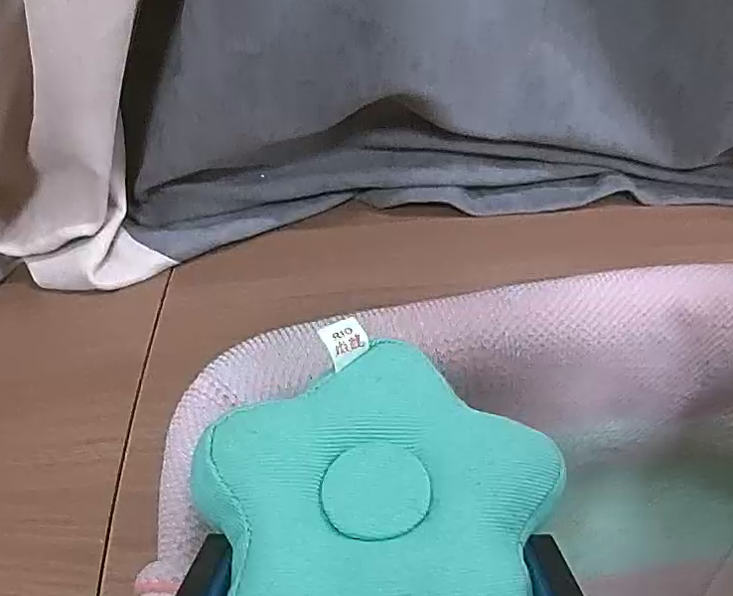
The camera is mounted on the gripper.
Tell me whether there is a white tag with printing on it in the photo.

Yes, there is.

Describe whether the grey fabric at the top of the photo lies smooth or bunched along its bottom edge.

It is bunched into folds along its bottom edge.

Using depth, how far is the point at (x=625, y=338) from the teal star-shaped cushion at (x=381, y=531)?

11.0 centimetres

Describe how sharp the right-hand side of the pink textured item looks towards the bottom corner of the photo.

Blurry and smeared

